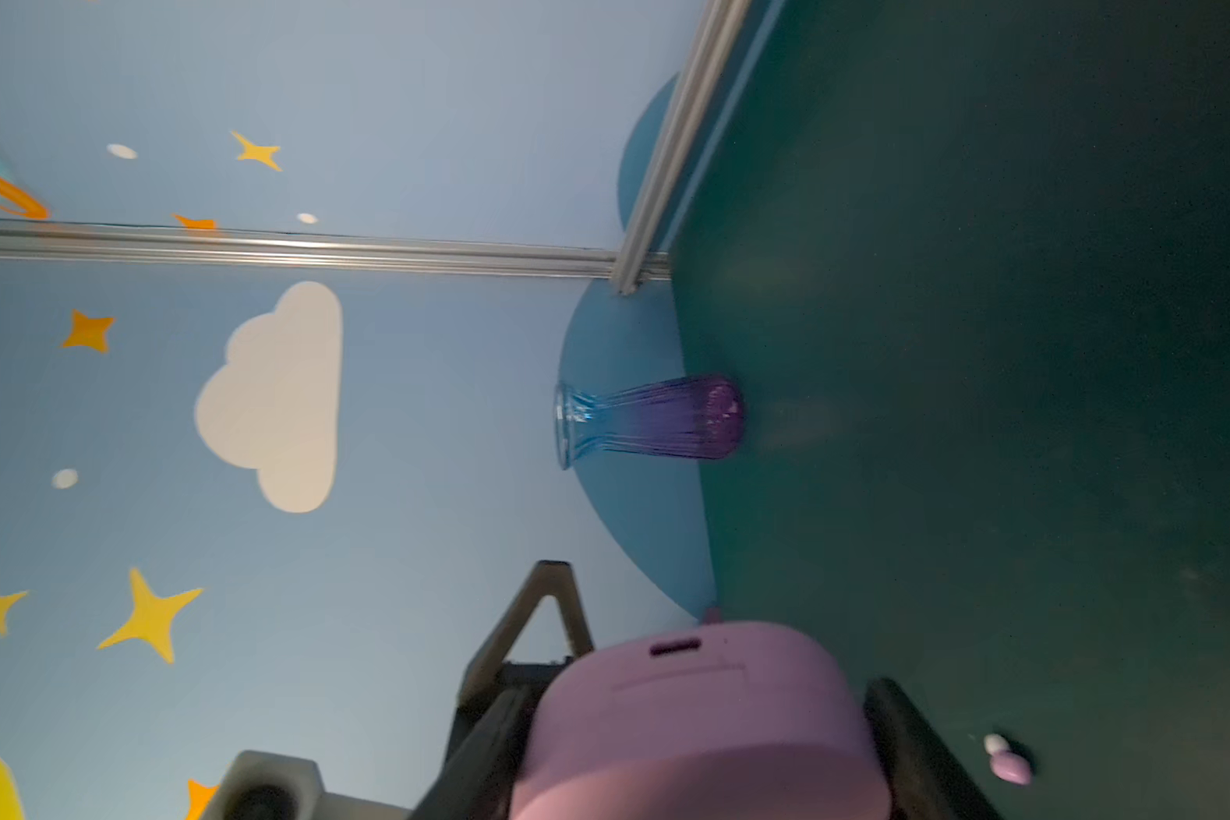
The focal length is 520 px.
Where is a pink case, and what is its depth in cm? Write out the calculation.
Position in the image: (702, 788)
Edges: (510, 811), (870, 733)
Span in the image = √((870 − 510)² + (811 − 733)²) = 368 px
Physical span ≈ 5.3 cm
Depth = focal length × physical span / span in the image = 520 × 5.3 / 368 = 7.5 cm
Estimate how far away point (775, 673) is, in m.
0.080
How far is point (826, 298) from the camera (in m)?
0.484
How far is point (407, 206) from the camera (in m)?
0.727
